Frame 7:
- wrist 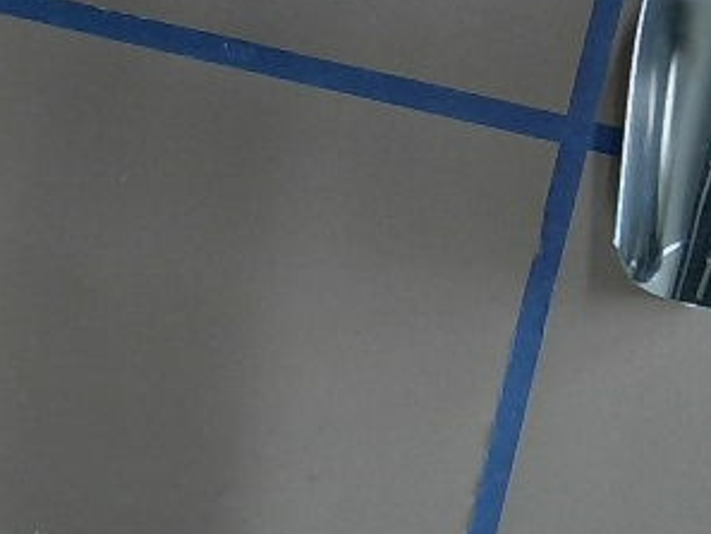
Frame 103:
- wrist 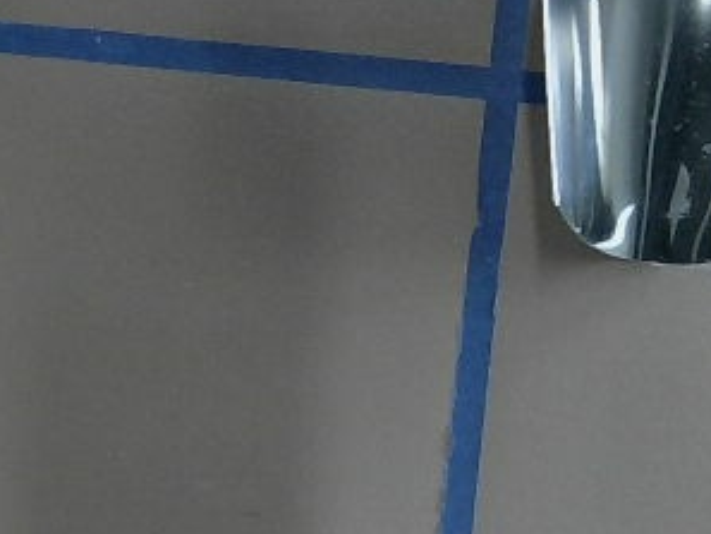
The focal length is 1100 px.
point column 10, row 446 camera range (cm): 34.5
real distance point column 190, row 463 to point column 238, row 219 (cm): 7.7
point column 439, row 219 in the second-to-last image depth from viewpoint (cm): 38.5
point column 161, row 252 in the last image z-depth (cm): 34.2
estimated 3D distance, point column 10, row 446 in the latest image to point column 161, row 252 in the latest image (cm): 7.6
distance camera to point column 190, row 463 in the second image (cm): 34.3
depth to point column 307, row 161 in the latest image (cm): 33.9
